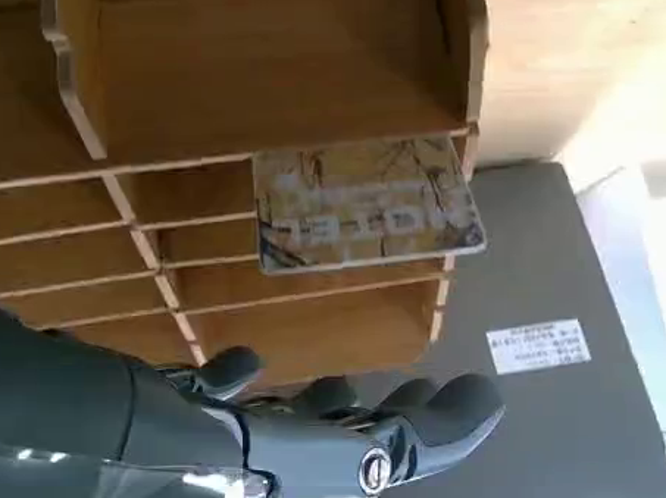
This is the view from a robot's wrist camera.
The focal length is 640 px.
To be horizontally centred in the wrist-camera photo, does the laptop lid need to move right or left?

Left.

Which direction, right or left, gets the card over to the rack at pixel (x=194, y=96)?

Left.

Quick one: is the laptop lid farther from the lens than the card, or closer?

Farther.

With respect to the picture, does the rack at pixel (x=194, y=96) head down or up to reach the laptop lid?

Down.

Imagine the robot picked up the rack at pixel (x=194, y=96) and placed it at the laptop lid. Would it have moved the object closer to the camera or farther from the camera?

Farther.

